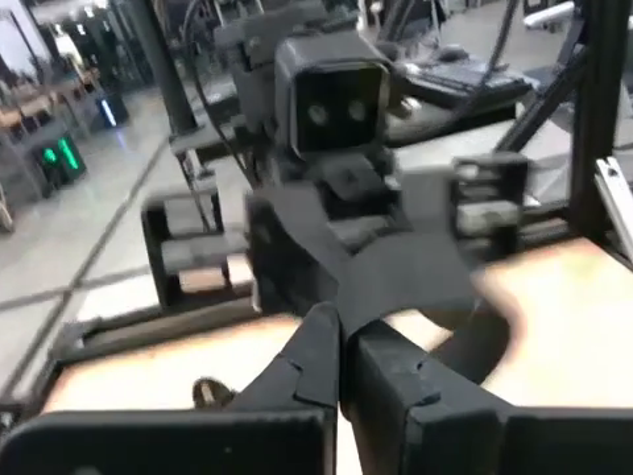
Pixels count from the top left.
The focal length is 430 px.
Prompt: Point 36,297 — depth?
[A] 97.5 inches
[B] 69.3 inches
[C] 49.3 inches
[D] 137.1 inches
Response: [A]

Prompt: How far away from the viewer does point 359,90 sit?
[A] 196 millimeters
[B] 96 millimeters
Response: [A]

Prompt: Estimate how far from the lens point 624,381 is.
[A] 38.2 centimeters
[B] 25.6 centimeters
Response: [A]

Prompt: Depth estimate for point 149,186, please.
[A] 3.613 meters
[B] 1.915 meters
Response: [A]

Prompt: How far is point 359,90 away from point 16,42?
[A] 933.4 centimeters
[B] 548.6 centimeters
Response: [B]

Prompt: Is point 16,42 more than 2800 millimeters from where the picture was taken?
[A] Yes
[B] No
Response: [A]

